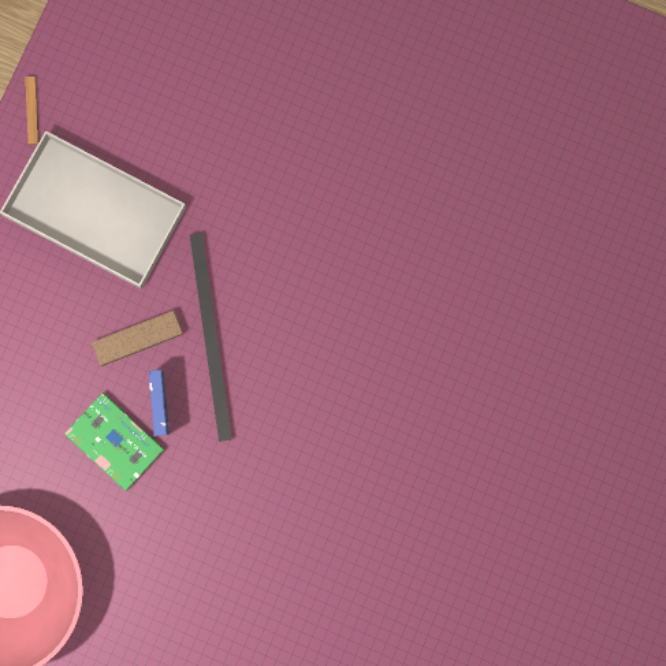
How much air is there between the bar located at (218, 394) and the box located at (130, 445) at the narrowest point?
0.058 metres
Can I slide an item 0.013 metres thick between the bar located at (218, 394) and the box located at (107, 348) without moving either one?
Yes
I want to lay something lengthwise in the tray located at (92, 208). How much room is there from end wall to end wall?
0.164 metres
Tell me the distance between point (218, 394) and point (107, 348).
0.127 metres
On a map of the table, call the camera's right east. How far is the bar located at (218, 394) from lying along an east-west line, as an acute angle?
81 deg
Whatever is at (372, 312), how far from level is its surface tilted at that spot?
0 deg
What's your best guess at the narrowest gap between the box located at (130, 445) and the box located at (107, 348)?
0.028 metres
